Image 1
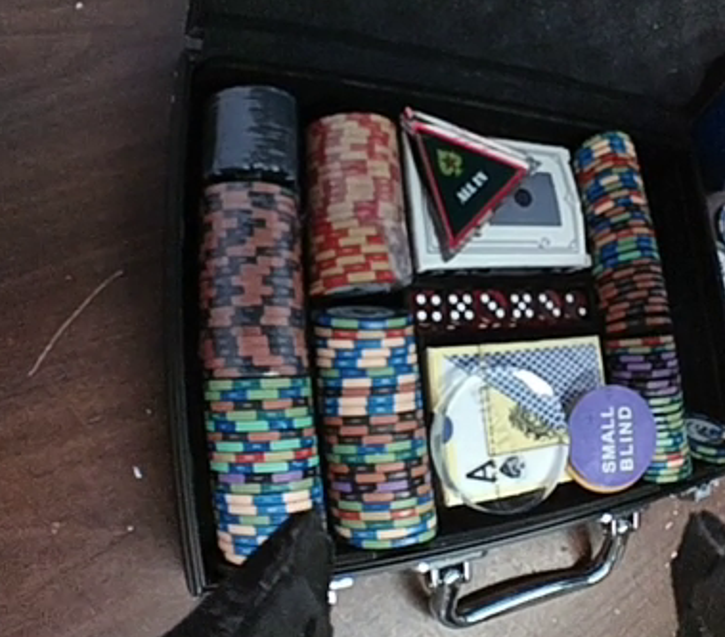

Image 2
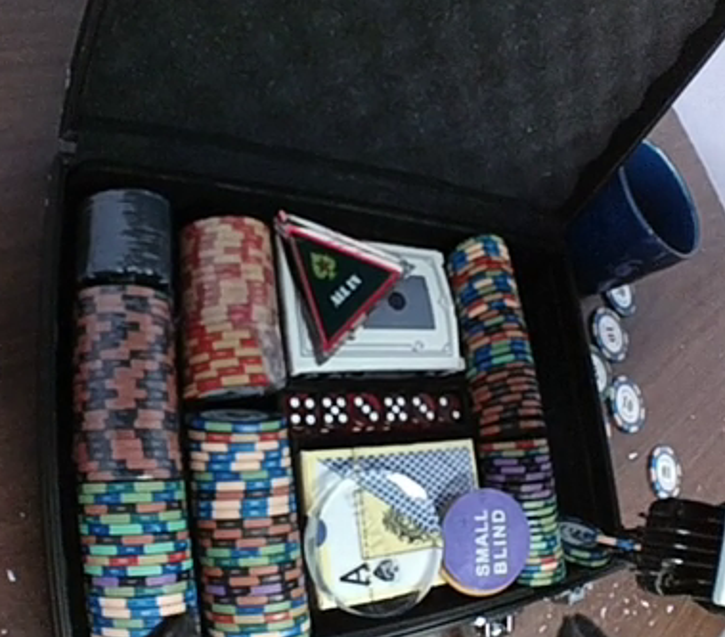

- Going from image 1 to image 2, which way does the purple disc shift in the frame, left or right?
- Left
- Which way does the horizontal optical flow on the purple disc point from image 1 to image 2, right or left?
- Left
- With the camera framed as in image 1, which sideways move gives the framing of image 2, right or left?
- Right
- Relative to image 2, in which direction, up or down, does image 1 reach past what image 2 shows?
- Down
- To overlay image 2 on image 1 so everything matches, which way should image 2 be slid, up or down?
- Up
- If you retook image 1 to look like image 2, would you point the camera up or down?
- Up
